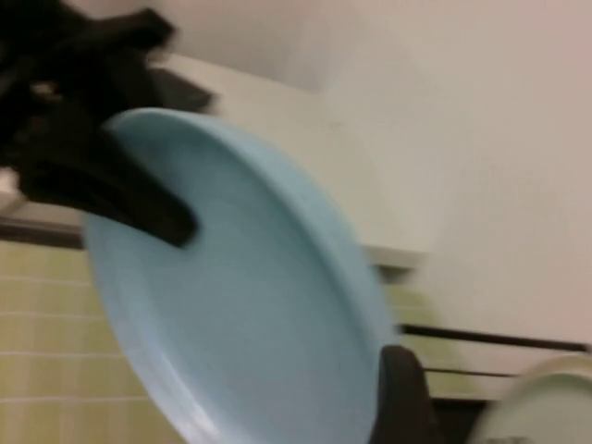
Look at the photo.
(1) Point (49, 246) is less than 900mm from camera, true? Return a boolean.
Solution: True
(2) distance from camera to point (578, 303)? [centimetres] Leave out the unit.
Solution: 62.4
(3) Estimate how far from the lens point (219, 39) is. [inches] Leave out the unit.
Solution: 52.6
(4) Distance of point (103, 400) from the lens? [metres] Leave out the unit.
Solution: 0.482
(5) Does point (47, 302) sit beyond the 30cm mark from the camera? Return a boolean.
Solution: True
